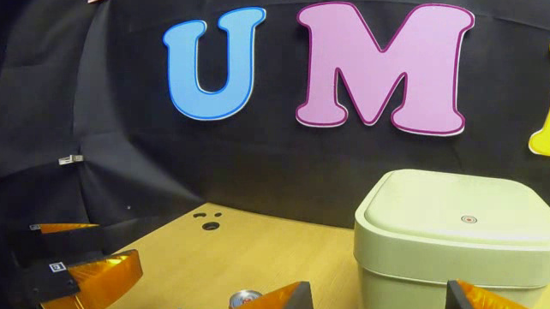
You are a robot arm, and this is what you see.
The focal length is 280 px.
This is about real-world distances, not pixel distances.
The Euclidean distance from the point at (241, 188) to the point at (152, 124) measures 395mm.
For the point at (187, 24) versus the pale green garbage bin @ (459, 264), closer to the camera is the pale green garbage bin @ (459, 264).
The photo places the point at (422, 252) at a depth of 167mm.
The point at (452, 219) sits 180mm from the camera.
